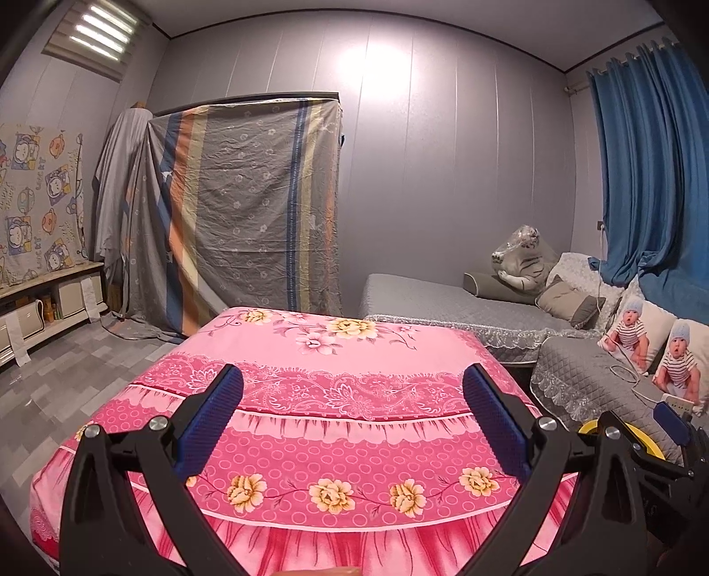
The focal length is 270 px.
hey which is further back, the sheet-covered wardrobe at (248, 204) or the pink flowered cloth at (337, 355)
The sheet-covered wardrobe

If I'm looking through this camera, how far away is the point at (302, 478)? Answer in m.
Around 0.24 m

depth of the point at (363, 208)
Answer in m.
Around 2.03 m

How much further from the lens than the point at (433, 340) is the point at (354, 84)? Answer in m.
Around 1.13 m

In this picture, how far from the camera is the point at (433, 310)? Answer in m.
Around 1.36 m

Can you tell me which is farther away, the point at (391, 417) or the point at (587, 318)?
The point at (587, 318)

